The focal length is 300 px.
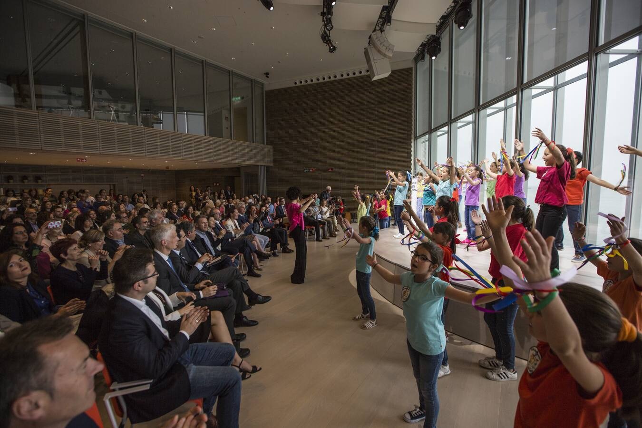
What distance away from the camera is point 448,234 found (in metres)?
2.59

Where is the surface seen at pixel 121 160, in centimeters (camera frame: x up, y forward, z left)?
(222, 1265, 832)

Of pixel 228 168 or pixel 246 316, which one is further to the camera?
pixel 228 168

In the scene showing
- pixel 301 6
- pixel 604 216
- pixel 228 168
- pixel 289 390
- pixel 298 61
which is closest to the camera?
pixel 604 216

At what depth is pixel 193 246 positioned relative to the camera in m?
4.22

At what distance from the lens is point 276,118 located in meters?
16.2

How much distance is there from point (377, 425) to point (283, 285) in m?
3.29

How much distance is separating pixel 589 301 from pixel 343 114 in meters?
14.8

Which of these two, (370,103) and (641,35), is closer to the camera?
(641,35)

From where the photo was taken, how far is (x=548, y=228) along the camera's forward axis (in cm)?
373

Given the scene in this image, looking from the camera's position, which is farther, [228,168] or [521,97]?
[228,168]

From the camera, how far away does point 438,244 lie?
2650 millimetres

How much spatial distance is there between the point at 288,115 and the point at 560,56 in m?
12.9

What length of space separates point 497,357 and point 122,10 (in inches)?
480

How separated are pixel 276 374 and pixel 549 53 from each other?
20.0 ft

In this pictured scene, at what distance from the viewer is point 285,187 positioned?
1633 cm

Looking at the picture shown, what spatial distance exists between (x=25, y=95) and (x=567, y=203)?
1223cm

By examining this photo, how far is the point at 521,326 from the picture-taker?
2.95 metres

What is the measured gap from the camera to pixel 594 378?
90cm

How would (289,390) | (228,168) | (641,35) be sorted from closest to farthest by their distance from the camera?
(289,390), (641,35), (228,168)

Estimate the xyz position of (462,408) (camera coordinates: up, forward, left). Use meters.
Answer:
(-1.48, 2.30, -1.08)

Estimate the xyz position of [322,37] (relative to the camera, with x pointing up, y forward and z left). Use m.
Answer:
(5.75, 9.84, -0.05)

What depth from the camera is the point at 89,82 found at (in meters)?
9.26
